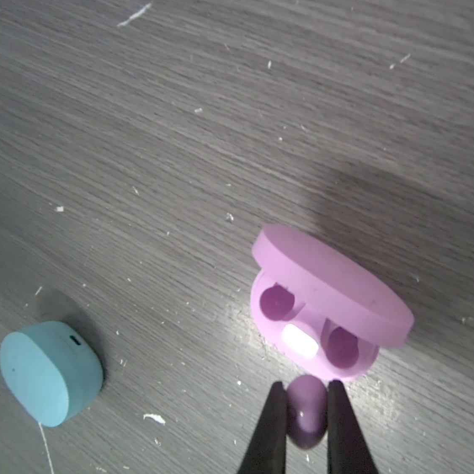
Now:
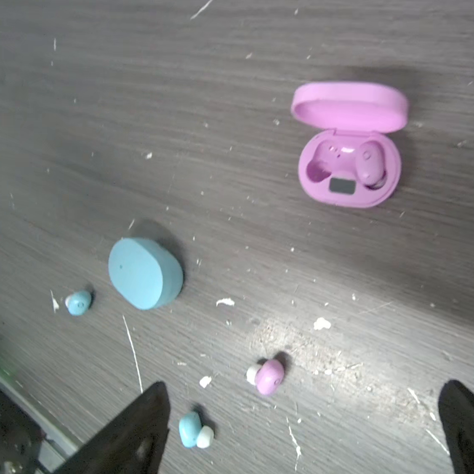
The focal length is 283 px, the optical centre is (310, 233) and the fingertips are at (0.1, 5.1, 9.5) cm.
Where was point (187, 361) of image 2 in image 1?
[107, 468]
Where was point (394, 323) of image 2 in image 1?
out of view
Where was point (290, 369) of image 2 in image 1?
out of view
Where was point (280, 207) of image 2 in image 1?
[227, 328]
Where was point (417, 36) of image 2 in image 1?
[433, 157]
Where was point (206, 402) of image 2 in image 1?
out of view
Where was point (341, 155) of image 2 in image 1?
[308, 308]
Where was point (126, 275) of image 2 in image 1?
[20, 382]
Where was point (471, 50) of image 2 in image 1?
out of view
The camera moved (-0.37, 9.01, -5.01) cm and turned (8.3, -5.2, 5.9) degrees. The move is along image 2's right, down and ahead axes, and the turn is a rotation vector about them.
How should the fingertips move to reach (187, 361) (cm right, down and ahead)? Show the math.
Same point in image 1: (107, 468)
Lens distortion: small
Without the rotation = (107, 468) rotated by (-8.3, 5.2, -5.9) degrees = (146, 551)
Shift in y = 551 - 361 = 190 px
Pixels from centre = 551 - 233 = 318 px
Depth = (focal length * move down - pixels from centre * move ahead) / shift = (283 * 9.01 - 318 * (-5.01)) / 190 = (2549.83 - (-1593.18)) / 190 = 4143.01 / 190 = 21.8 cm
Right of the camera: about -9.5 cm
Down from the camera: about 9.2 cm
From the fingertips = (right, down, depth) - fingertips = (-9.5, 9.2, 21.8) - (0.1, 5.1, 9.5) = (-9.6, 4.1, 12.3) cm
Is that point where the fingertips would close? no
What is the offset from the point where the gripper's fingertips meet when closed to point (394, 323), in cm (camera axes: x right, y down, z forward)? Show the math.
Same point in image 1: out of view, so can't triangulate
Estimated depth: about 16.9 cm
Right of the camera: about 5.0 cm
Down from the camera: about 5.0 cm
From the fingertips = (right, down, depth) - fingertips = (5.0, 5.0, 16.9) - (0.1, 5.1, 9.5) = (4.9, -0.1, 7.4) cm
Is that point where the fingertips would close? no
